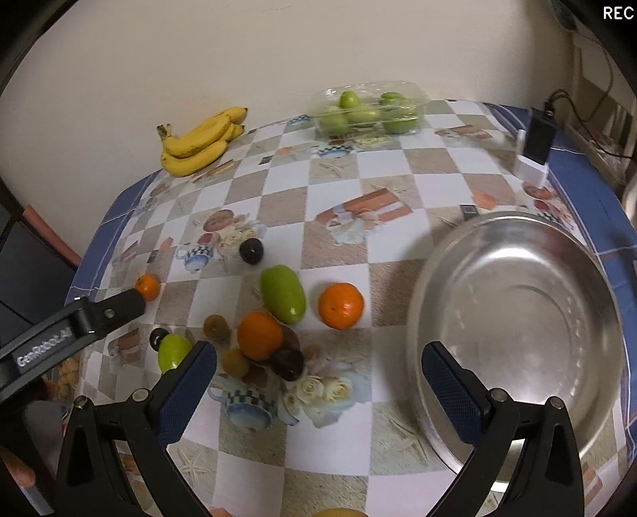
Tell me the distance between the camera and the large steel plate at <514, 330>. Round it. 15 centimeters
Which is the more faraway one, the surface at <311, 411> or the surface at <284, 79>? The surface at <284, 79>
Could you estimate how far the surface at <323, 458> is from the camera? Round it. 15 centimeters
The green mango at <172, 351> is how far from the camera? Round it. 19 centimeters
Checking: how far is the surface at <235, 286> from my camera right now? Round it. 25 centimeters
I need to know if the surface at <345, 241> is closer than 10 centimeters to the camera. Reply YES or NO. NO
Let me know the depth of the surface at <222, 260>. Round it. 28 centimeters
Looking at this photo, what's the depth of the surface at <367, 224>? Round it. 25 centimeters
